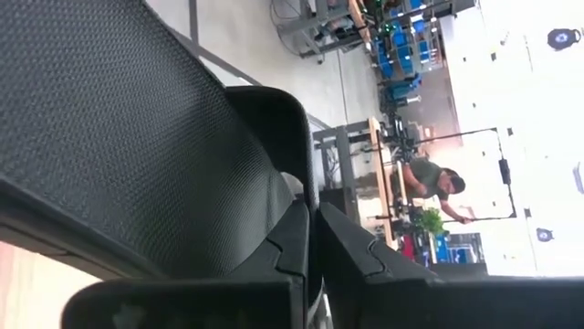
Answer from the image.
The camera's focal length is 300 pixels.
From the viewpoint of this photo, pixel [523, 221] is 12.2 ft away.
Measured from the camera, pixel [350, 301] is 0.2 ft away.
Pixel [393, 178] has a depth from the camera of 9.5 ft.
The camera depth at pixel [294, 246] is 0.2 ft.
In this image, the depth of pixel [506, 88] is roughly 13.2 ft.
Pixel [493, 90] has a depth from the camera of 13.6 ft.
In this image, the depth of pixel [285, 245] is roughly 0.2 ft.
